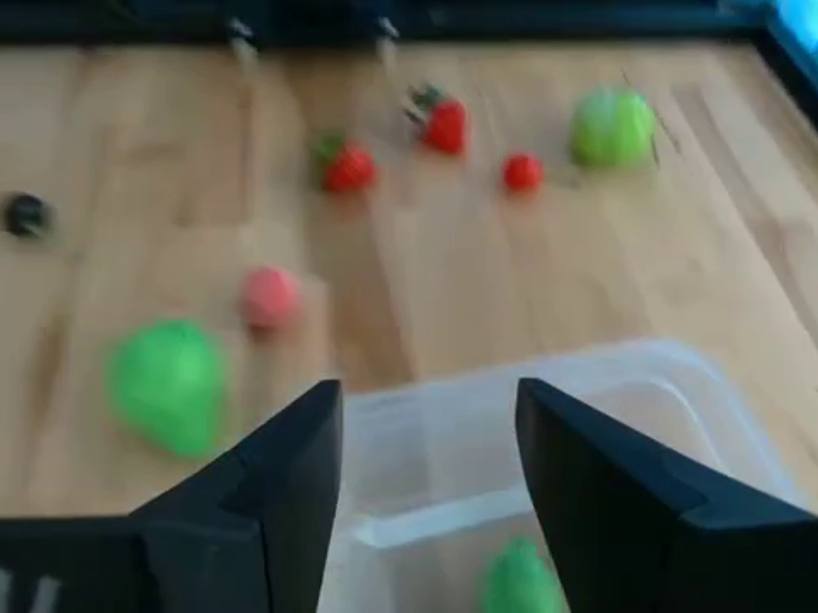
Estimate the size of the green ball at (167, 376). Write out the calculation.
Actual size ≈ 5.7 cm
Endpoints: (167, 320), (167, 450)
Size in the image = 450 - 320 = 130 px
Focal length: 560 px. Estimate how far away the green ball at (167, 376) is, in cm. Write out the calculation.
Depth = focal length × actual size / size in the image = 560 × 5.7 / 130 = 24.6 cm
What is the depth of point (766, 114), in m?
0.405
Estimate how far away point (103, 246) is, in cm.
31.1
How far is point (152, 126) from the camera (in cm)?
36.3
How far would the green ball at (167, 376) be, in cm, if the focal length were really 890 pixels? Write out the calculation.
Depth = focal length × actual size / size in the image = 890 × 5.7 / 130 = 39.0 cm
